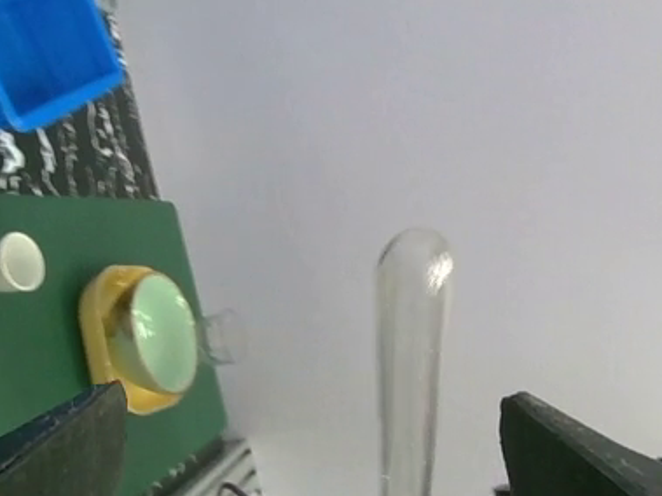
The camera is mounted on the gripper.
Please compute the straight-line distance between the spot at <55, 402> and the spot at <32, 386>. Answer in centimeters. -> ~2.9 centimeters
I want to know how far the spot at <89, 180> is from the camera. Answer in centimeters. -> ~71.0 centimeters
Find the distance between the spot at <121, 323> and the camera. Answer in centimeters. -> ~60.5 centimeters
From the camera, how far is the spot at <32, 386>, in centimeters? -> ~54.3 centimeters
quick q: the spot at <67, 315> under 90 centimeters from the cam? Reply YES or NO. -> YES
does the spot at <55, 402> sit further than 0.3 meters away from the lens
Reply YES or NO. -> YES
